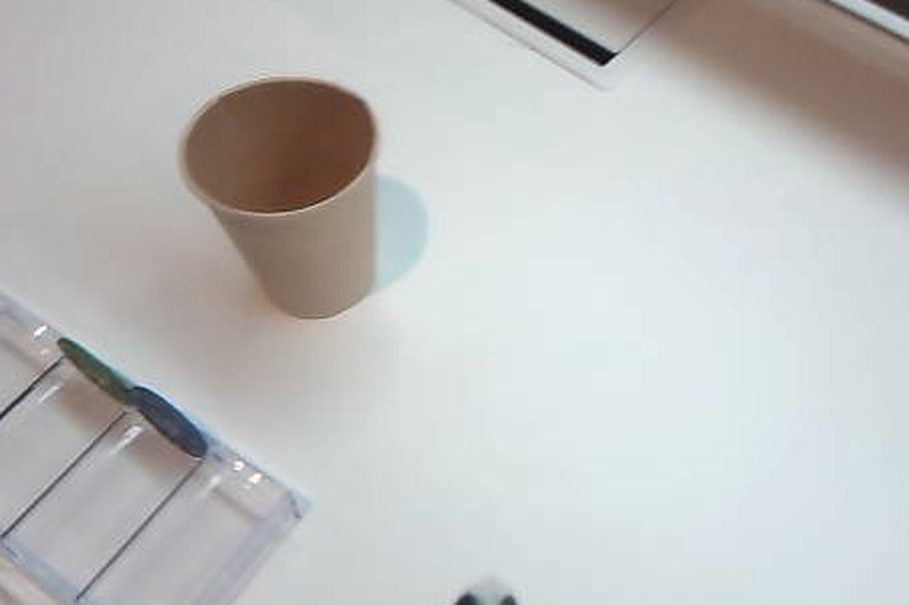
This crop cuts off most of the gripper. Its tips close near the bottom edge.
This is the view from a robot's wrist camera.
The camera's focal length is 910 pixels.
* **the cup at (281, 152) distance from fingertips (centimeters):** 34
